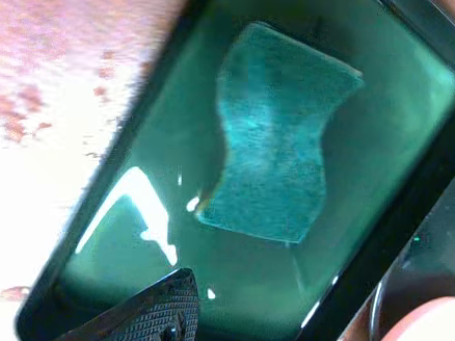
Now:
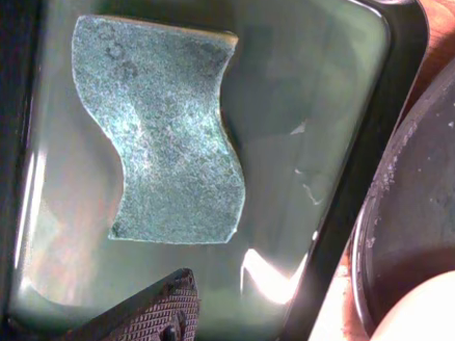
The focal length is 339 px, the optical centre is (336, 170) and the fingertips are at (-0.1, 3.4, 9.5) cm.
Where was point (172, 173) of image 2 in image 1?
[276, 173]
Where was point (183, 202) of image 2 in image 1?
[274, 200]
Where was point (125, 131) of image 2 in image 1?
[249, 128]
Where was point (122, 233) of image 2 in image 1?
[211, 218]
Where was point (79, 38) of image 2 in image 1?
[245, 42]
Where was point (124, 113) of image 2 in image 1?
[257, 113]
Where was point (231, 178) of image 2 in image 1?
[317, 186]
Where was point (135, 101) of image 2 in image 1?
[271, 105]
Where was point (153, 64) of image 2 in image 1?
[297, 79]
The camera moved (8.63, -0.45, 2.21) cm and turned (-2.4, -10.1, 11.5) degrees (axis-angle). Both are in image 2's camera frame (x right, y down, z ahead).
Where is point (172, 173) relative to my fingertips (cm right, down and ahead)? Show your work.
Same point in image 1: (276, 173)
Lens distortion: small
Without the rotation = (276, 173) rotated by (2.4, 10.1, -11.5) degrees = (336, 165)
Parallax in x = 336 - 172 = 164 px
Pixels from centre = 336 - 336 = 0 px
Depth = (focal length * move right - pixels from centre * move ahead) / parallax = (339 * 8.63 - 0 * 2.21) / 164 = (2925.57 - 0) / 164 = 2925.57 / 164 = 17.8 cm
Right of the camera = (x - centre x) * depth / focal length = (172 - 336) * 17.8 / 339 = -8.6 cm
Down from the camera = (y - centre y) * depth / focal length = (173 - 170) * 17.8 / 339 = 0.2 cm
Offset = (right, down, depth) - fingertips = (-8.6, 0.2, 17.8) - (-0.1, 3.4, 9.5) = (-8.5, -3.2, 8.3) cm
If I closed now, would that point be between the fingertips? no
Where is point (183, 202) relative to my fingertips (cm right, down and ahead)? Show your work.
Same point in image 1: (274, 200)
Lens distortion: small
Without the rotation = (274, 200) rotated by (2.4, 10.1, -11.5) degrees = (340, 191)
Parallax in x = 340 - 183 = 157 px
Pixels from centre = 340 - 336 = 4 px
Depth = (focal length * move right - pixels from centre * move ahead) / parallax = (339 * 8.63 - 4 * 2.21) / 157 = (2925.57 - 8.84) / 157 = 2916.73 / 157 = 18.6 cm
Right of the camera = (x - centre x) * depth / focal length = (183 - 336) * 18.6 / 339 = -8.4 cm
Down from the camera = (y - centre y) * depth / focal length = (202 - 170) * 18.6 / 339 = 1.8 cm
Offset = (right, down, depth) - fingertips = (-8.4, 1.8, 18.6) - (-0.1, 3.4, 9.5) = (-8.3, -1.6, 9.1) cm
If I closed now, would that point be between the fingertips? no
